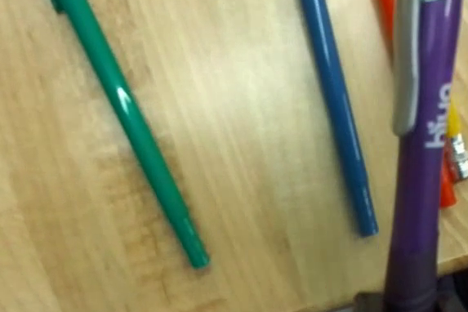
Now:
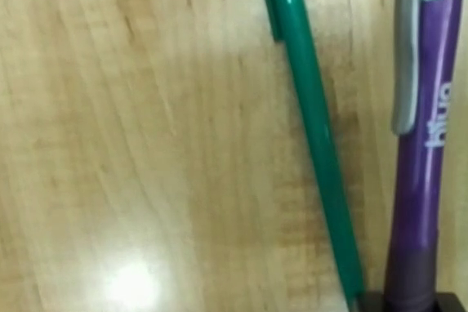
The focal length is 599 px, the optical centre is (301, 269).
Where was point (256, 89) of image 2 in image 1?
[50, 60]
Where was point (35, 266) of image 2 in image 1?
out of view
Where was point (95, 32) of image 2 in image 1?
out of view
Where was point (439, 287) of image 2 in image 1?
[266, 212]
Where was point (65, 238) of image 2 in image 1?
out of view
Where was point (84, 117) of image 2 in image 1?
out of view
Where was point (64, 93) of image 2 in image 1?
out of view
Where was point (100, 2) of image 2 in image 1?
out of view
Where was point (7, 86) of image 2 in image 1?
out of view
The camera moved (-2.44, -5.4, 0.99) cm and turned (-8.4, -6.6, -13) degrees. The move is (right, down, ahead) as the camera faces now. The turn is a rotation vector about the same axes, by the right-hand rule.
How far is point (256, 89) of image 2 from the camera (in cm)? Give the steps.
In image 1: (50, 60)
Lens distortion: small
Without the rotation = (50, 60) rotated by (8.4, 6.6, 13) degrees = (177, -80)
Parallax in y = -80 − 89 = -169 px
Pixels from centre = -80 − 269 = -349 px
Depth = (focal length × move down − pixels from centre × move ahead) ÷ parallax = (599 × (-5.4) − (-349) × 0.99) ÷ (-169) = (-3234.6 − (-345.51)) ÷ (-169) = -2889.09 ÷ (-169) = 17.1 cm
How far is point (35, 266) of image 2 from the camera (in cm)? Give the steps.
In image 1: out of view, so can't triangulate
Depth ≈ 18.9 cm
